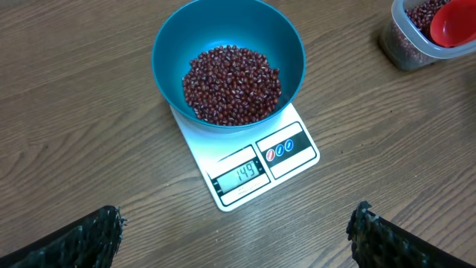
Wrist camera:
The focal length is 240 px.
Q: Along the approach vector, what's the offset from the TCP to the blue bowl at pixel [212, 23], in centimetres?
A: 27.6 centimetres forward.
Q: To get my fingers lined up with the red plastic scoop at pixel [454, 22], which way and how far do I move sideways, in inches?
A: Looks like 12.0 inches right.
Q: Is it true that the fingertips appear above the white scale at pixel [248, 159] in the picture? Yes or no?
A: No.
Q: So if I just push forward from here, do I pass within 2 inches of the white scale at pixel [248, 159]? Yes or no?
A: No
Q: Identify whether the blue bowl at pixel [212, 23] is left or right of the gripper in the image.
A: Hmm, left.
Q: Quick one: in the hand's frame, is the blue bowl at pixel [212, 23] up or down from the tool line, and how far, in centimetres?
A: Move the gripper 6.4 centimetres up.
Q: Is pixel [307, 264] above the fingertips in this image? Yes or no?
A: No.
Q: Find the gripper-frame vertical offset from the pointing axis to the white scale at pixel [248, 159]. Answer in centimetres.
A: Shift 9.8 centimetres down.
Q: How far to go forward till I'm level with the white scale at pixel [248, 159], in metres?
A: Something like 0.201 metres.
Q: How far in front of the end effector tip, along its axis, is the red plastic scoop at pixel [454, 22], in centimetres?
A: 30.4 centimetres or so.
